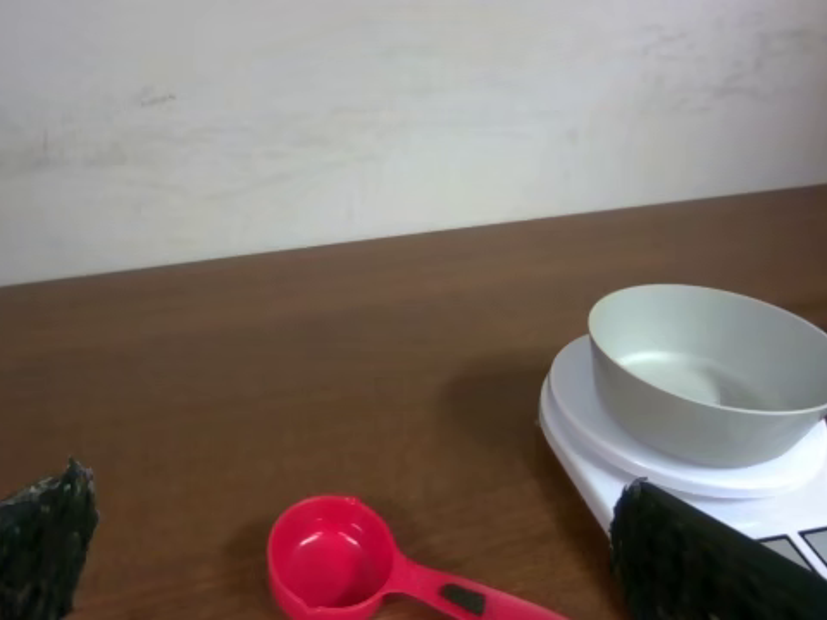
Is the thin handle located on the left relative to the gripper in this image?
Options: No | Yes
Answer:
No
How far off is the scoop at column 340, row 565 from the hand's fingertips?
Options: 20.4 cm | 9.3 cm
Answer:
20.4 cm
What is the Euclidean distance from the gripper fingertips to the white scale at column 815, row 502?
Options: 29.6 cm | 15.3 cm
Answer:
29.6 cm
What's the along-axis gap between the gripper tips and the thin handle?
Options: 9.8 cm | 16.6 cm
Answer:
9.8 cm
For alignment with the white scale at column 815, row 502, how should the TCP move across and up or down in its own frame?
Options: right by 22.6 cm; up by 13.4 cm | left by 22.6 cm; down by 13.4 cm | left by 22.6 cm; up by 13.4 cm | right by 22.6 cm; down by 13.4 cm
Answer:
right by 22.6 cm; down by 13.4 cm
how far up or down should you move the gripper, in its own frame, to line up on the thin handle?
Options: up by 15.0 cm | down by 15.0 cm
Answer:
down by 15.0 cm
